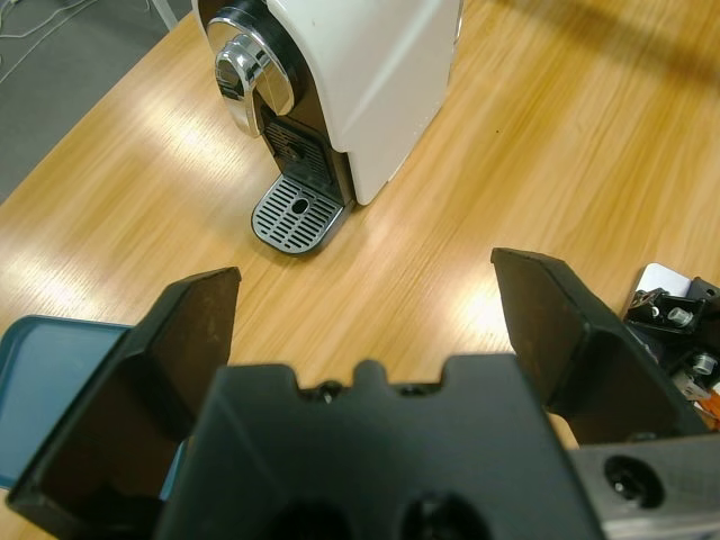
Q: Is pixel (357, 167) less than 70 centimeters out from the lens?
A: yes
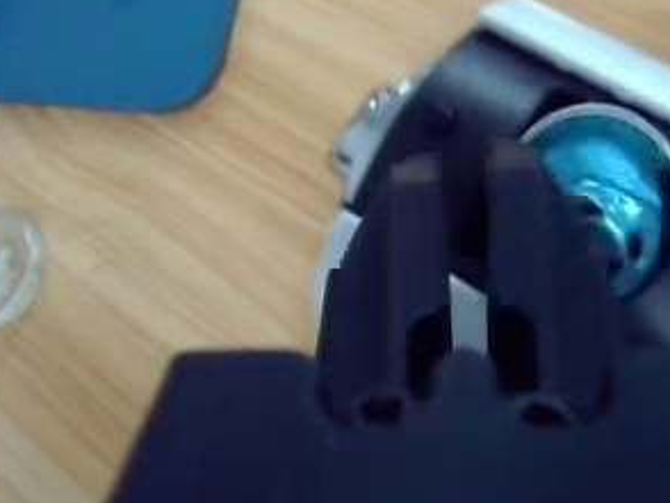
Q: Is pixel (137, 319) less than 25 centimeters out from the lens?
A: no
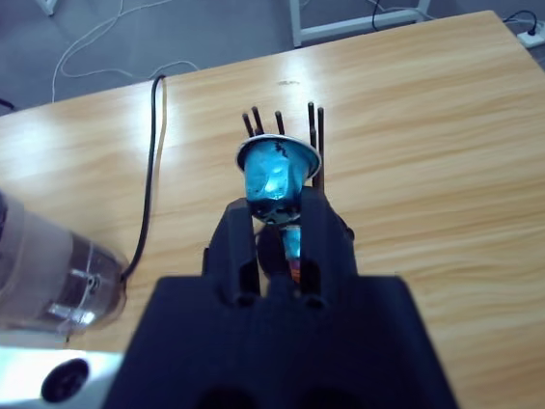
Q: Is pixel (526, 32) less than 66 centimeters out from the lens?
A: no
